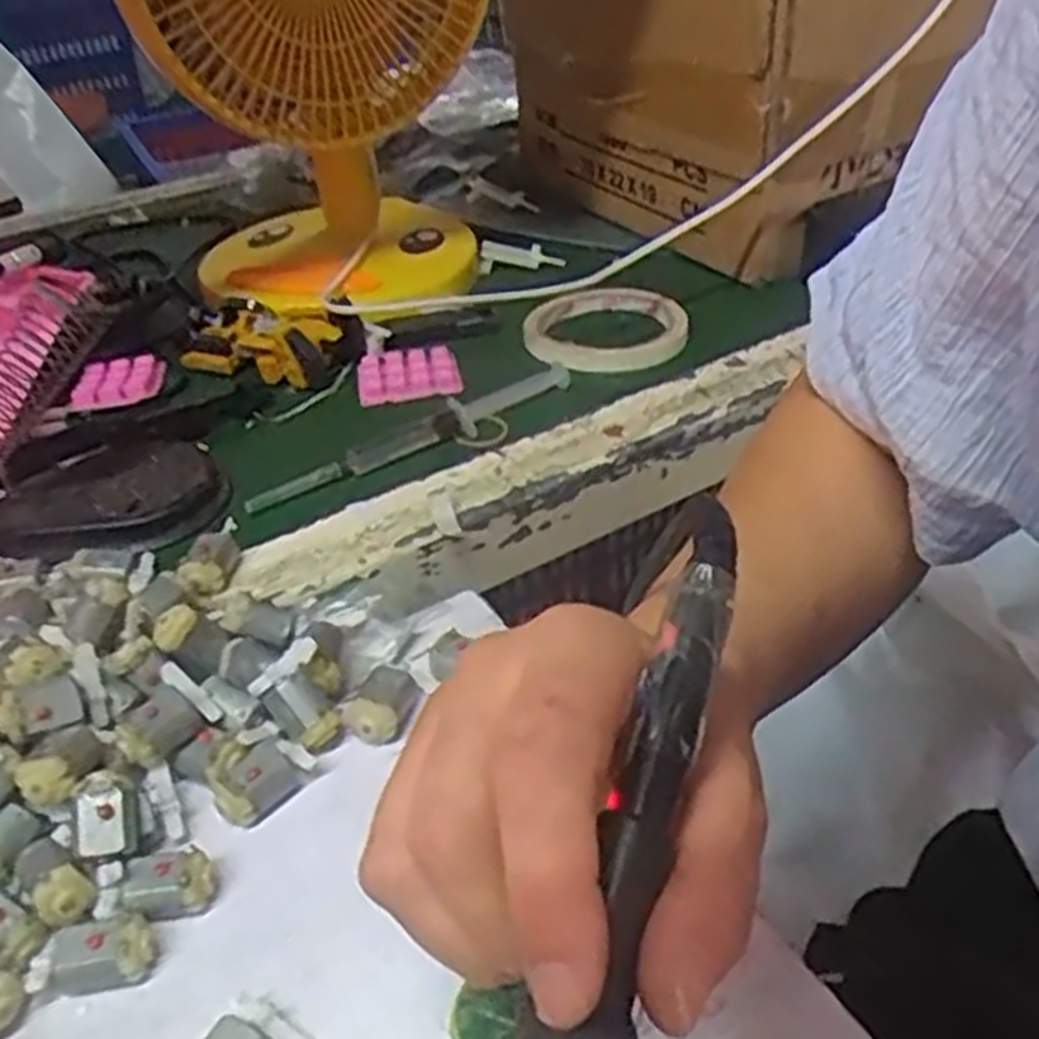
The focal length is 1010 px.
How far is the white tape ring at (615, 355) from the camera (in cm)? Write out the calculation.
Endpoints: (522, 330), (688, 330)
Actual size ≈ 10.2 cm
Apparent size = 688 − 522 = 166 px
Depth = focal length × actual size ÷ apparent size = 1010 × 10.2 ÷ 166 = 62.1 cm
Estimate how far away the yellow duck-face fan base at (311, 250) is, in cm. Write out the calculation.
Endpoints: (198, 269), (476, 241)
Actual size ≈ 19.4 cm
Apparent size = √((476 − 198)² + (269 − 241)²) = 279 px
Depth = focal length × actual size ÷ apparent size = 1010 × 19.4 ÷ 279 = 70.2 cm
